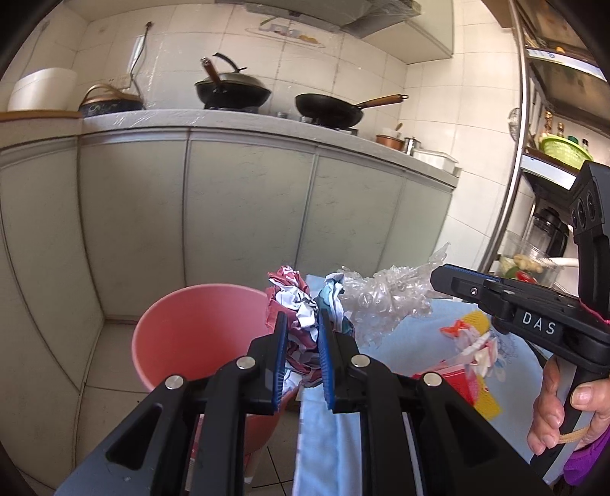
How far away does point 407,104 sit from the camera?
1197 mm

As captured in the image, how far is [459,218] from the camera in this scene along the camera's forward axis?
38.14 inches

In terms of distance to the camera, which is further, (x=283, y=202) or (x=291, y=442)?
(x=283, y=202)

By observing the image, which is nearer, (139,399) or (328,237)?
(139,399)

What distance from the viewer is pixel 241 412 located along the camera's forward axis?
5.5cm

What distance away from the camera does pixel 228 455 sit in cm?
3.8

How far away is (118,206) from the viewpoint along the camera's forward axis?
0.547 metres

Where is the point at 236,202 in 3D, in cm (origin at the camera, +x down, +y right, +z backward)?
(-17.3, -20.5, -68.7)

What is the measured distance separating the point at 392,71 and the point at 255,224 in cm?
140.4

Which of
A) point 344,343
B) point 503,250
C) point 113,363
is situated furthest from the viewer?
point 113,363

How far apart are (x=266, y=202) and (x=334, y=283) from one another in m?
0.626

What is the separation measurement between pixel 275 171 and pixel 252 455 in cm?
72.4

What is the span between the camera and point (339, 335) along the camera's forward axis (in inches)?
3.79

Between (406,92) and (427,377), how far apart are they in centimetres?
173.5

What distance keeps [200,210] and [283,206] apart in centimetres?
26.4

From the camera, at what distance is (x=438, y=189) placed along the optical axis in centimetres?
94.2

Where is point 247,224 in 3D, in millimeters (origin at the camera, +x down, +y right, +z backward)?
(-110, -180, -733)

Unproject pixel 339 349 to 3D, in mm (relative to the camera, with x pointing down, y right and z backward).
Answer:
(35, 14, -85)

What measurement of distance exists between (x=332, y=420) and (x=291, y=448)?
49.1cm

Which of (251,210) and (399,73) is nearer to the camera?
(251,210)

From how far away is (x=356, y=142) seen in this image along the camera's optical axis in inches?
27.81

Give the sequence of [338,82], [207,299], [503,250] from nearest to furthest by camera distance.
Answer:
1. [207,299]
2. [503,250]
3. [338,82]

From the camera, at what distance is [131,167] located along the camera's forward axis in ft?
1.687
